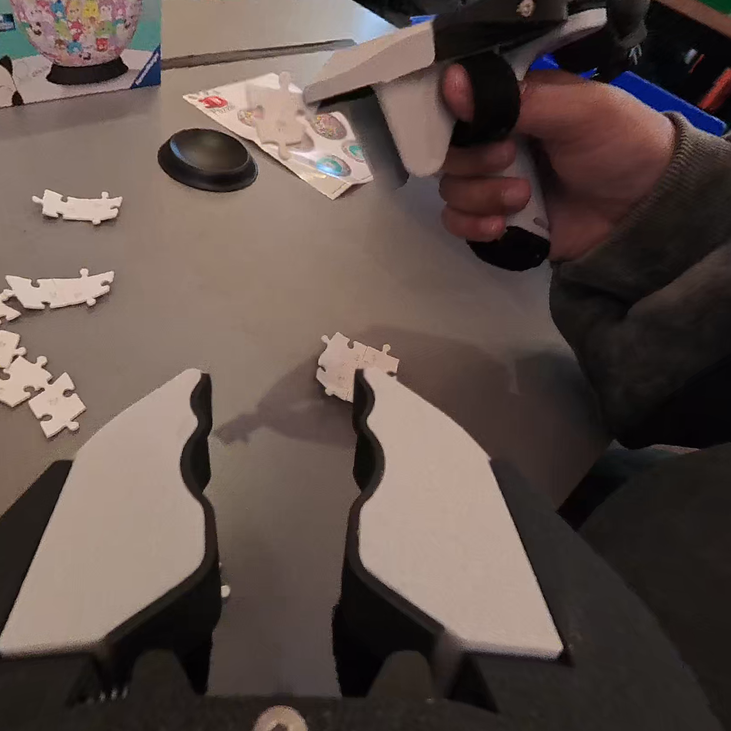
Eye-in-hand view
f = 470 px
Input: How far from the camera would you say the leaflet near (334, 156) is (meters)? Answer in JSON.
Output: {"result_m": 0.521}
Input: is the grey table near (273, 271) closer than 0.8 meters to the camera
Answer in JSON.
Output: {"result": true}
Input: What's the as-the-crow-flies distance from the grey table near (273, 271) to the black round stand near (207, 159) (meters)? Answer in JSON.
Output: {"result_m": 0.137}
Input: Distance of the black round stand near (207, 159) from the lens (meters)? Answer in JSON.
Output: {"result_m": 0.423}
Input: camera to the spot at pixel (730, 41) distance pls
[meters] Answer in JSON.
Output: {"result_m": 1.563}
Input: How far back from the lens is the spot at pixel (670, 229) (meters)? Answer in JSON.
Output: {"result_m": 0.257}
